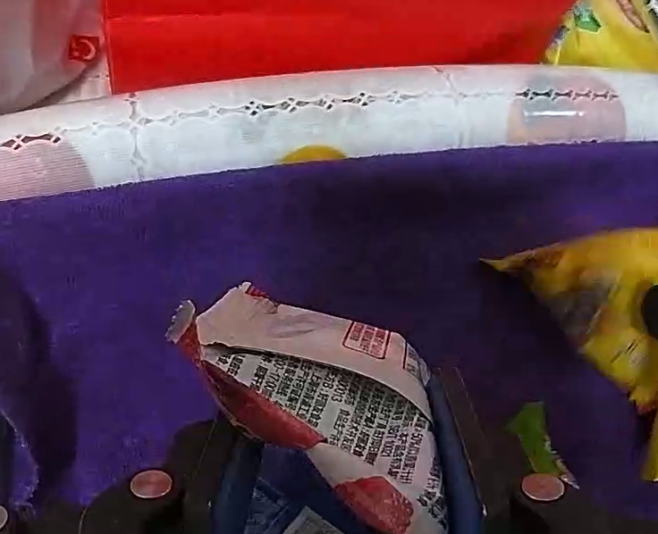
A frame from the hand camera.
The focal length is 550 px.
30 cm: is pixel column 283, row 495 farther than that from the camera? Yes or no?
No
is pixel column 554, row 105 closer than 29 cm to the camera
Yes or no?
Yes
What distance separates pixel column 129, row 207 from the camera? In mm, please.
169 mm or so.
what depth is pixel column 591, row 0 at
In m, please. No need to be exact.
Roughly 0.29 m.
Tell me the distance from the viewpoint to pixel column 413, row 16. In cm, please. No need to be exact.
Pixel column 413, row 16 sits about 22 cm away.
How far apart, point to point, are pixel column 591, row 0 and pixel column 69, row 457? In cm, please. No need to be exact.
About 36 cm apart.
